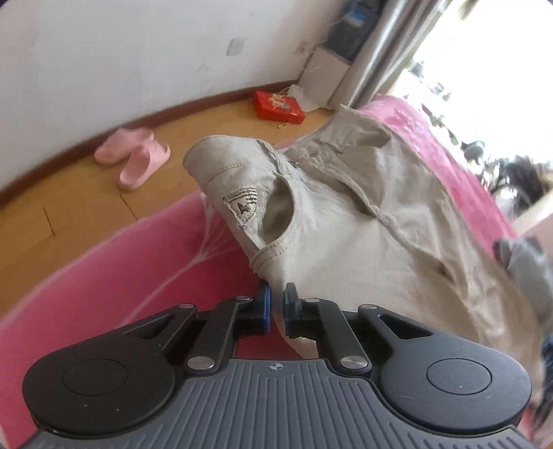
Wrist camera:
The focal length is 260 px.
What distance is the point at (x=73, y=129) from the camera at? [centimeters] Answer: 61.2 centimeters
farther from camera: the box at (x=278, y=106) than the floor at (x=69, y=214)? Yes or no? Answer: Yes
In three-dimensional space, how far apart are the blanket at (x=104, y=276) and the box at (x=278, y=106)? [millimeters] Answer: 1217 millimeters
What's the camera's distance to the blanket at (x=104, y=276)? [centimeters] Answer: 18.2 centimeters
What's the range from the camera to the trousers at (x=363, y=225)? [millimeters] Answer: 288 millimeters
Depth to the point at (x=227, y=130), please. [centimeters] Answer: 104.8 centimeters
